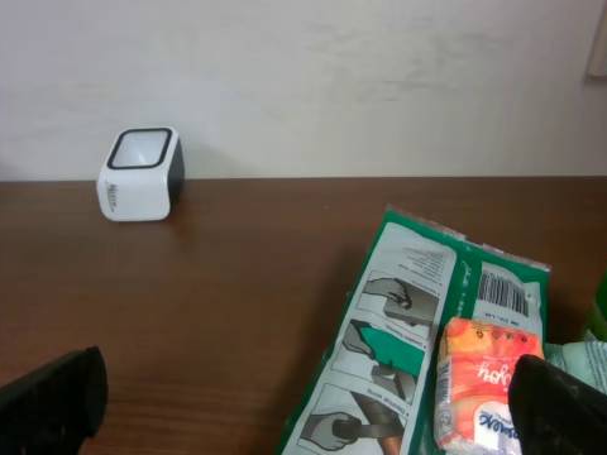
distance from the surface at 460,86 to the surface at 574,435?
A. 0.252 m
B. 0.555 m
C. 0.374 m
B.
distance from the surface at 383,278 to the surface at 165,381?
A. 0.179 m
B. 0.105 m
A.
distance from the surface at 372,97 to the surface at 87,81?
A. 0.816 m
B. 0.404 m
B.
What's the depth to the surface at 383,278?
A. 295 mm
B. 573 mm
A.
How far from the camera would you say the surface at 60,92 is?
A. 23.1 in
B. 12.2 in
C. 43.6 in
A.
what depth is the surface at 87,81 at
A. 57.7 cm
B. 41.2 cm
A.
